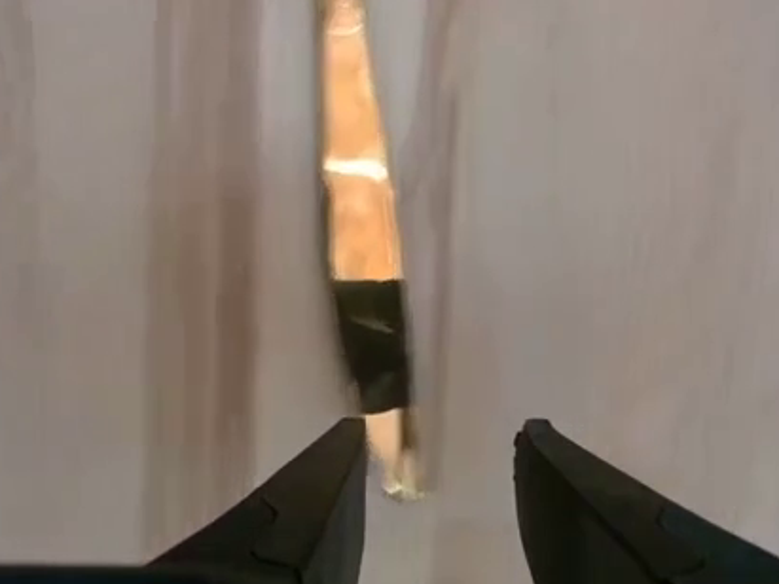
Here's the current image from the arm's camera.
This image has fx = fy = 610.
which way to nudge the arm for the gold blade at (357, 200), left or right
left
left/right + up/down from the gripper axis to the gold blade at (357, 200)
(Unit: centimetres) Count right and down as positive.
[-1.7, -3.5]
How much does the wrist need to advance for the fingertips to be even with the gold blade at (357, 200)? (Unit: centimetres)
5.1
